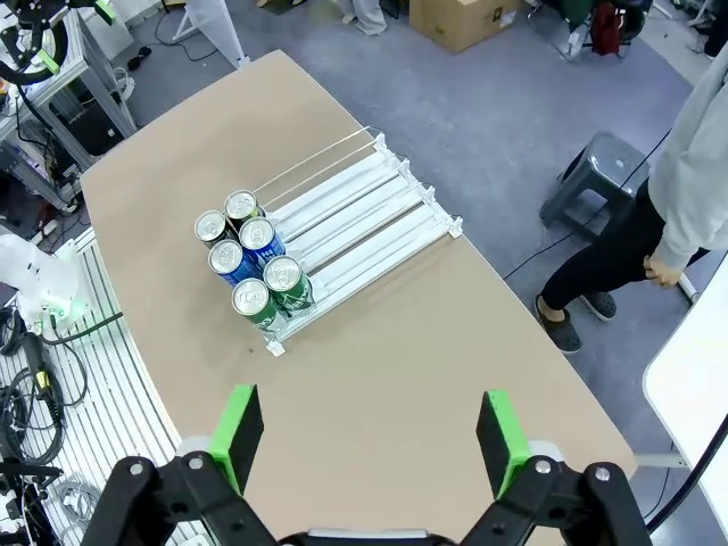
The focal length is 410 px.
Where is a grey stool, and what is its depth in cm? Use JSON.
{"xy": [600, 170], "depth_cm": 127.5}
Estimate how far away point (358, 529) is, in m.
0.547
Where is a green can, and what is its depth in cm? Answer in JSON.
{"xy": [284, 275], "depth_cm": 53.9}
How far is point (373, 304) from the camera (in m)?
0.665
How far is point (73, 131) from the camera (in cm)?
171.2
